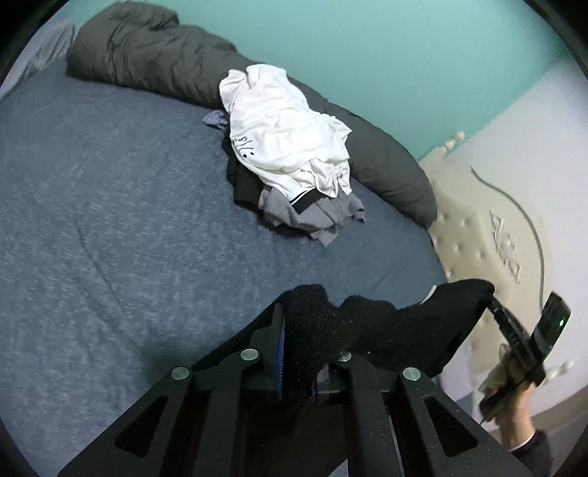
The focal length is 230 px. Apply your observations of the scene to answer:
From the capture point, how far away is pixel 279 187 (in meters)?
0.439

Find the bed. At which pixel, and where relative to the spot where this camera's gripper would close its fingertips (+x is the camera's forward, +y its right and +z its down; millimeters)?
(110, 220), offset (144, -295, -82)

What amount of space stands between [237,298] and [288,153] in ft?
1.035

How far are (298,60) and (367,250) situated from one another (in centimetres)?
85.0

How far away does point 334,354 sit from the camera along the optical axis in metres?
0.079

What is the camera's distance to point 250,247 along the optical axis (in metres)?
0.432

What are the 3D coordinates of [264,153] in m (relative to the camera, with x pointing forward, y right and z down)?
(0.457, -0.065, -0.208)

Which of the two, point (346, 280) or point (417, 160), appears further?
point (417, 160)

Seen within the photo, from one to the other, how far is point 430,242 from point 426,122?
0.698 meters

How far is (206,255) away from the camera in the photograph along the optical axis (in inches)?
14.37

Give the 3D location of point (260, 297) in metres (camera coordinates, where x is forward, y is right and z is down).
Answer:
(0.393, -0.060, 0.084)

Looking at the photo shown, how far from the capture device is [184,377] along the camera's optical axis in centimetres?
6.3

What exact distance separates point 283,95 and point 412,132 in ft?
3.058

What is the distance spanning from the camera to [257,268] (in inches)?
16.55

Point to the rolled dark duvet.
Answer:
(154, 55)

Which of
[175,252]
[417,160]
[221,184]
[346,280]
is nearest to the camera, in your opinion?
[175,252]

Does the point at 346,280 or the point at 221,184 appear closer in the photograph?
the point at 221,184

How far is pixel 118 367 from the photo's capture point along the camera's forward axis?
19.7 centimetres

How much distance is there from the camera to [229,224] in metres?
0.425
